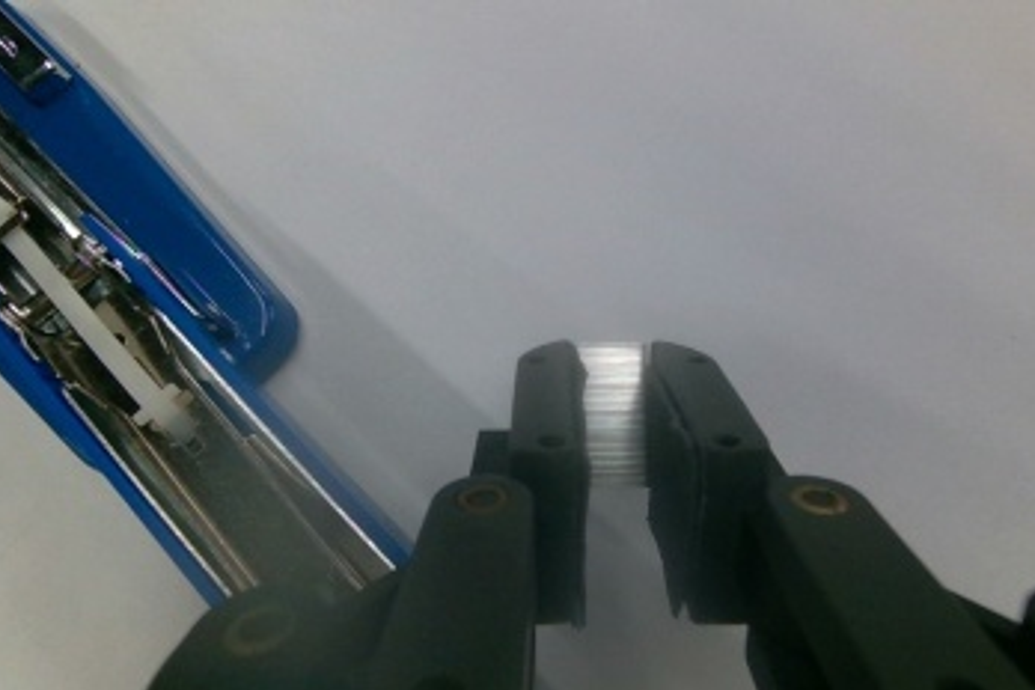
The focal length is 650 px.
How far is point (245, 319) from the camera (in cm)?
13.0
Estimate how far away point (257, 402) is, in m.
0.10
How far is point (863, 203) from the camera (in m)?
0.14
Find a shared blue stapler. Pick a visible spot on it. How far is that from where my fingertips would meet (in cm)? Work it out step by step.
Where the fingertips would meet: pixel (603, 405), depth ≈ 11.2 cm
Shared blue stapler: pixel (90, 281), depth ≈ 11.2 cm
Ahead = object depth - fingertip depth = 11.2 - 11.2 = 0.0 cm
Right of the fingertips ≈ -8.9 cm
Down from the fingertips ≈ -2.2 cm
Distance = √(ahead² + right² + down²) = √(0.0² + (-8.9)² + (-2.2)²) = 9.2 cm
